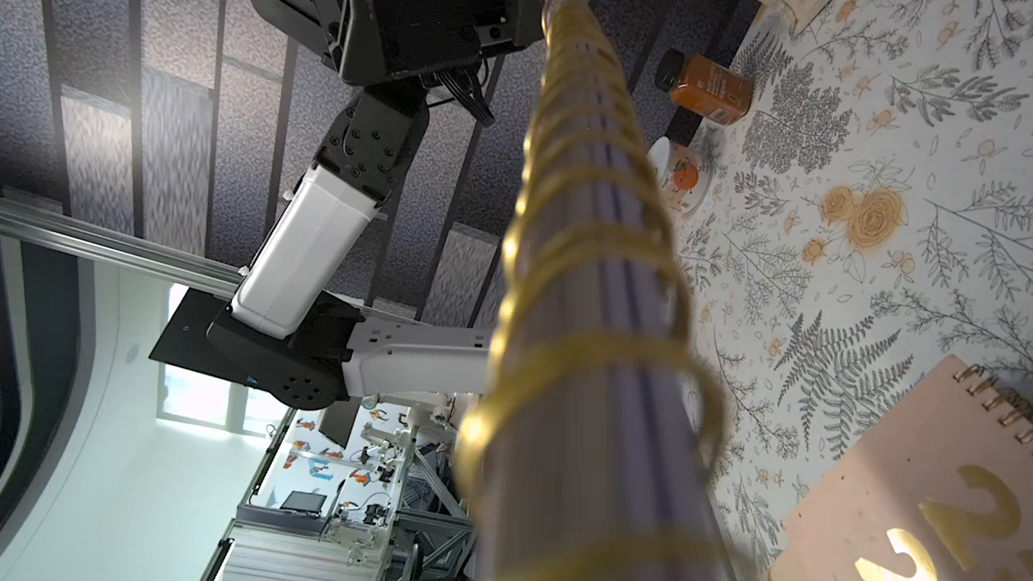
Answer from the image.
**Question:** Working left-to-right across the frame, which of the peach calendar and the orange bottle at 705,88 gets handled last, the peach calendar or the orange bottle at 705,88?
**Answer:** The peach calendar

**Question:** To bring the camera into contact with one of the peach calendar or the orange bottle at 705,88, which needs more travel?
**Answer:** The orange bottle

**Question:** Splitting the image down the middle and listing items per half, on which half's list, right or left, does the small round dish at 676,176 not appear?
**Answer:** Left

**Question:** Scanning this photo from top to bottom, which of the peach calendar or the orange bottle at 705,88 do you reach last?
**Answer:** The peach calendar

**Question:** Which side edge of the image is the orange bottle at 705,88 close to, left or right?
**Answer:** Right

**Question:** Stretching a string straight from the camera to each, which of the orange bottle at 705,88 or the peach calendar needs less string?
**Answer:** The peach calendar

